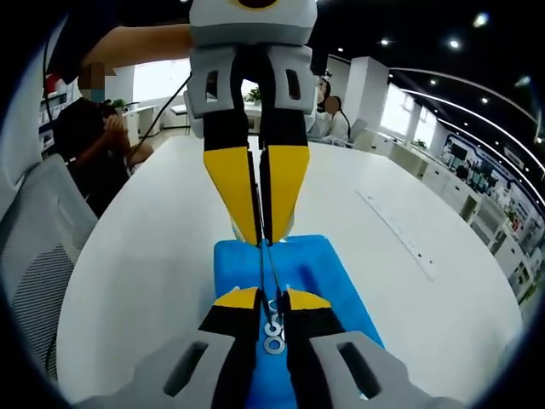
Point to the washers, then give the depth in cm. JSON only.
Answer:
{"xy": [273, 336], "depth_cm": 13.9}

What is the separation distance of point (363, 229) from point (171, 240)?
1.045 feet

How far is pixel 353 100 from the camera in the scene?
130.24 inches

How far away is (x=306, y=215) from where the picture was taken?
12.42 inches

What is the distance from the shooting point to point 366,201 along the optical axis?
39.6 cm

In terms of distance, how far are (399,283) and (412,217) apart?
254 millimetres

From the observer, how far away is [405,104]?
138.61 inches

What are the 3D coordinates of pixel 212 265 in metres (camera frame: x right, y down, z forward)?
(-0.075, 0.069, 0.203)

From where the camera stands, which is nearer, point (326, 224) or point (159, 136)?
point (326, 224)

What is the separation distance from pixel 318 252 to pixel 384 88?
15.682 ft

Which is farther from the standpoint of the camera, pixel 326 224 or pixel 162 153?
pixel 162 153

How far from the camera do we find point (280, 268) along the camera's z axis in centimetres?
20.7

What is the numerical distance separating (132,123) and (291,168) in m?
3.619

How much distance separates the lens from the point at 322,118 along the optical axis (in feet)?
6.650

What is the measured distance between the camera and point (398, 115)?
364.9 centimetres

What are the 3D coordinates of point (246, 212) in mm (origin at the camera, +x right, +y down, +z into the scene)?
(-12, 2, 80)

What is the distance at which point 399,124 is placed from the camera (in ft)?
12.492

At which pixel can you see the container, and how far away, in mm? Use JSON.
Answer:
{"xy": [315, 264], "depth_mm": 202}

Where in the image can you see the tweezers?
(262, 279)

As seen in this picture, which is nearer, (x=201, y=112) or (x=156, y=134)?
(x=201, y=112)
